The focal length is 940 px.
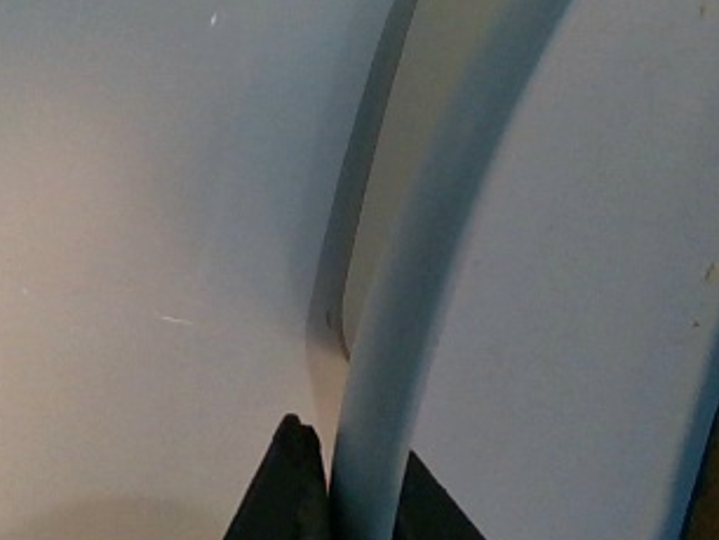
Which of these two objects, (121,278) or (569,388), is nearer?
(569,388)

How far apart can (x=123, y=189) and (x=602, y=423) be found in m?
0.279

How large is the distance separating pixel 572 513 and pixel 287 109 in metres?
0.315

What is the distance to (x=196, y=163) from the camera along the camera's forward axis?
15.77 inches

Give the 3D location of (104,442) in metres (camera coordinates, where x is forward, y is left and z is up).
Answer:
(0.380, 0.106, -0.071)

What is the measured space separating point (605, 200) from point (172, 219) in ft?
0.944

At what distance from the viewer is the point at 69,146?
1.197ft

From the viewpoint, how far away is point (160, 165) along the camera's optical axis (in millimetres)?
390

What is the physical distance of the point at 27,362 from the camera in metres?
0.358

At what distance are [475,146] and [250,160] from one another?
0.342 m

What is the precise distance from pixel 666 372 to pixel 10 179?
0.277 metres

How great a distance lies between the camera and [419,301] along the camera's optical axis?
8.2cm

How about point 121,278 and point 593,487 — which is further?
point 121,278

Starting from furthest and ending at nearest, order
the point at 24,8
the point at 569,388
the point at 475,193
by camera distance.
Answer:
the point at 24,8 → the point at 569,388 → the point at 475,193

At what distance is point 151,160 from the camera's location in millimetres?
387

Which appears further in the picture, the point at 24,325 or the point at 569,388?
the point at 24,325

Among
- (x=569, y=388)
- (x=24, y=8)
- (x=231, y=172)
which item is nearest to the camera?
(x=569, y=388)

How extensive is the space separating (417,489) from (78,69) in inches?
12.58

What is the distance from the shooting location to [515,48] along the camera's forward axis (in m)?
0.084

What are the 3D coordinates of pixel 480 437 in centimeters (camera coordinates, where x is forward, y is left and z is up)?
(12.4, -1.5, -2.2)

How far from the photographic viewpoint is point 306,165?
436mm

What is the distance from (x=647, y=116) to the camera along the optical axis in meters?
0.133

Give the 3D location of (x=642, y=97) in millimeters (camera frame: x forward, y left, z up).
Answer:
(132, -38, 24)
